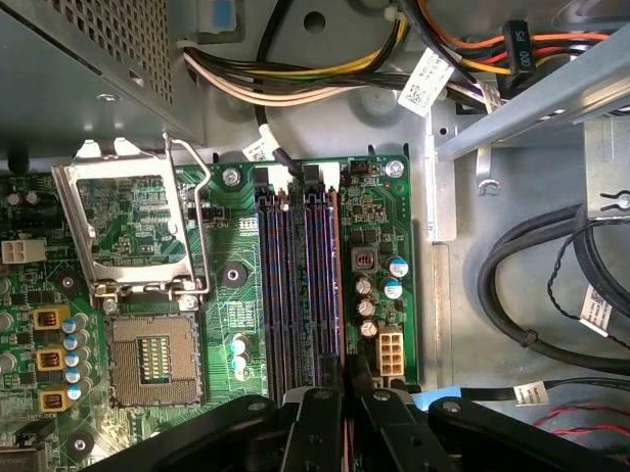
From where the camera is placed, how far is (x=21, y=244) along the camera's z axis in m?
0.172

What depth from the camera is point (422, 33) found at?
13.5 centimetres

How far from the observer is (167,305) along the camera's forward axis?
17.9cm

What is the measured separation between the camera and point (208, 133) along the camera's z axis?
0.619 ft

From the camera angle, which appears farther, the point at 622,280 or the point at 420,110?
the point at 622,280

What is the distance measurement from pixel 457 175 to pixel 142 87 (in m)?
0.140

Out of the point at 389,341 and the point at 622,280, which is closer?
the point at 389,341

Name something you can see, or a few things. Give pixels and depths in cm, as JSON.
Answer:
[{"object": "ram", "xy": [338, 299], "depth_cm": 17.0}, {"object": "metal bracket", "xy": [540, 105], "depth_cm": 9.8}, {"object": "open CPU socket", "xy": [152, 365], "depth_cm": 18.1}]

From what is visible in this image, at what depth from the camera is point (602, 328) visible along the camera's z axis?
0.182m

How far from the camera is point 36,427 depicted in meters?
0.179

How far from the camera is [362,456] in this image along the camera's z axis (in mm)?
110

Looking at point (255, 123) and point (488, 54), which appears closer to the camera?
point (488, 54)

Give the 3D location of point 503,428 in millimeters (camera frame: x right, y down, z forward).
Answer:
(44, 45, 94)

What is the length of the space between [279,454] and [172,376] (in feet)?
0.309

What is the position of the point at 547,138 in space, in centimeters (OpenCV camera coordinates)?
(9.6, -4.0, 16.6)

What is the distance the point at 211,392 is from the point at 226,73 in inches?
5.54

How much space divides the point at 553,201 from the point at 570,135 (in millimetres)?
43

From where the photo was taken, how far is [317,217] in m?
0.171
